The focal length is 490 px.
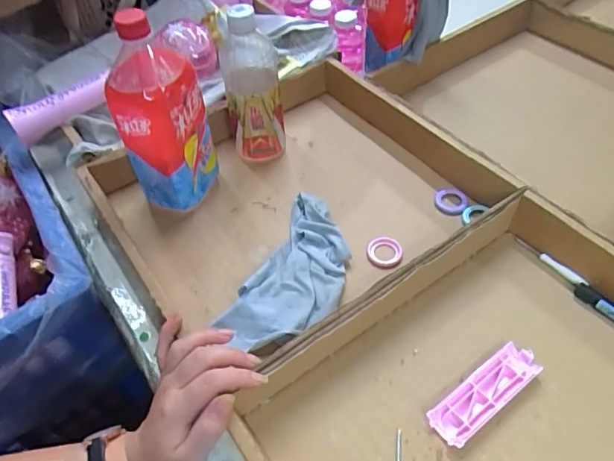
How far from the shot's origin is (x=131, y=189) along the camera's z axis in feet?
2.00

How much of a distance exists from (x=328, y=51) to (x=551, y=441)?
0.56 m

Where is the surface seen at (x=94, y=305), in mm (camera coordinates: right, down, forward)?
(-228, 80, 526)

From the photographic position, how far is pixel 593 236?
47.2 centimetres

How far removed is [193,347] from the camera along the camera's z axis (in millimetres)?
401

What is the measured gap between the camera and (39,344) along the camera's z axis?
20.52 inches

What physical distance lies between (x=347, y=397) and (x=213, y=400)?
12.5 cm

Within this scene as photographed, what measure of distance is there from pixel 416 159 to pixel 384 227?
10.8cm

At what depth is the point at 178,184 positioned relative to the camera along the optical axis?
54.7 cm

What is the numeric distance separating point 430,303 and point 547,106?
0.37m

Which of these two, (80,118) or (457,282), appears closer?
(457,282)

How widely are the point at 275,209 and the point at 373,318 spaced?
0.601 feet

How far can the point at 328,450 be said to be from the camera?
0.40 metres

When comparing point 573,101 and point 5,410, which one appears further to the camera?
point 573,101

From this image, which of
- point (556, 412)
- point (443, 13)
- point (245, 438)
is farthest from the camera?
point (443, 13)

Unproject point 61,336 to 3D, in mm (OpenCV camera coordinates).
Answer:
(-265, 114, 529)

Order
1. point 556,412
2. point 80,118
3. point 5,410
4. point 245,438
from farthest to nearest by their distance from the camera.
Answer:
1. point 80,118
2. point 5,410
3. point 556,412
4. point 245,438

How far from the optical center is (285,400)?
43.7 cm

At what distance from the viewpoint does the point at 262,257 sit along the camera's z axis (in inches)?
21.28

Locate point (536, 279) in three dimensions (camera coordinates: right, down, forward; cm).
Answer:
(23.6, 5.0, 50.6)

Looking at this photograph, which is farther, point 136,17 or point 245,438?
point 136,17

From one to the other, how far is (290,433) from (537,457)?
0.657 ft

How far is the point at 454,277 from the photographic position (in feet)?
1.69
